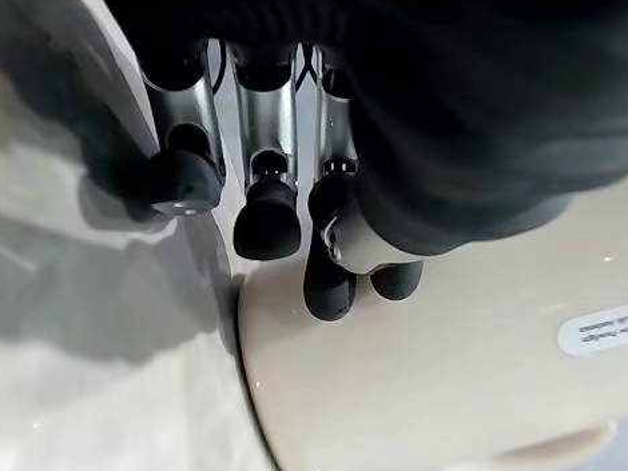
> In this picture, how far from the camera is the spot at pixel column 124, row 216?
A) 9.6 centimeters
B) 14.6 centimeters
A)
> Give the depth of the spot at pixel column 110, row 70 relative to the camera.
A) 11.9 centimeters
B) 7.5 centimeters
A)
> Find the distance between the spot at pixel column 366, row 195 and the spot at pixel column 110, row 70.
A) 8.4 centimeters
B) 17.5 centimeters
A)
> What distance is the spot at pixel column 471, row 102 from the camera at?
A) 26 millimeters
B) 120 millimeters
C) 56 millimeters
C)
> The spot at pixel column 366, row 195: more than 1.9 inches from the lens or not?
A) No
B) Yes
B)
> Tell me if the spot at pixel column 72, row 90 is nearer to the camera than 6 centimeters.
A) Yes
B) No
B)
